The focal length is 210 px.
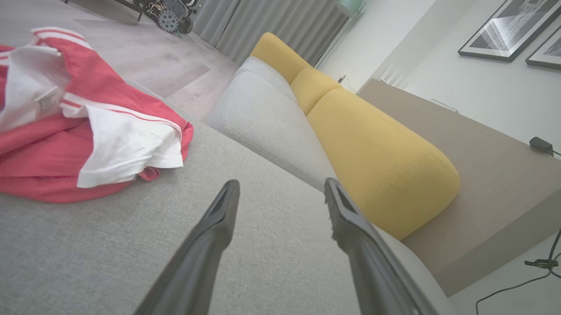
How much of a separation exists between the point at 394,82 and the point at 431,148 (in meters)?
1.320

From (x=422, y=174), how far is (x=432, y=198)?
0.407 feet

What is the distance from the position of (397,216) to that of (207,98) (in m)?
1.465

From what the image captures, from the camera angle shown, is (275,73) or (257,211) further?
(275,73)

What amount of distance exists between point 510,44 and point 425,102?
0.629 meters

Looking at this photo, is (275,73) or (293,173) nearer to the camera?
(293,173)

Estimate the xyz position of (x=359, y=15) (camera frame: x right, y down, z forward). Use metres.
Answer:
(1.104, -2.136, 2.936)

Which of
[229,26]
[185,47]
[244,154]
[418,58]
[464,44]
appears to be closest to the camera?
[244,154]

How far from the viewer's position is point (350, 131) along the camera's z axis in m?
1.110

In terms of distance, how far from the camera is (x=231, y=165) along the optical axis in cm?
39.6

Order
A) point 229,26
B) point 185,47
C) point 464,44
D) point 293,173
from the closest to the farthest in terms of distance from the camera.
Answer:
point 293,173
point 464,44
point 185,47
point 229,26

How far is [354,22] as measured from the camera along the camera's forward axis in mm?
2972

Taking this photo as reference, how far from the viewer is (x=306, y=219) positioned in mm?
407

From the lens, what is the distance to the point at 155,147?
238 mm

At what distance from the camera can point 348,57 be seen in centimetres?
248.4

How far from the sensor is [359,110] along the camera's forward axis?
1.165 metres

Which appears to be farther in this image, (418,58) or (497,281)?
(418,58)

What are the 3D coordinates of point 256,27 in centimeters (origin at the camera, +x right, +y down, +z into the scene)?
(-35.8, -213.0, 321.7)

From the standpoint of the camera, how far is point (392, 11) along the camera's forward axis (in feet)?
6.965

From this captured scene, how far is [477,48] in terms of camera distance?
1.354m

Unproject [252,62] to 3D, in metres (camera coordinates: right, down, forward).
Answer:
(-0.265, -0.996, 2.021)

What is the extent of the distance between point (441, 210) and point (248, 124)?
798 mm

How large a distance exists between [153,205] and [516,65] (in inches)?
71.45
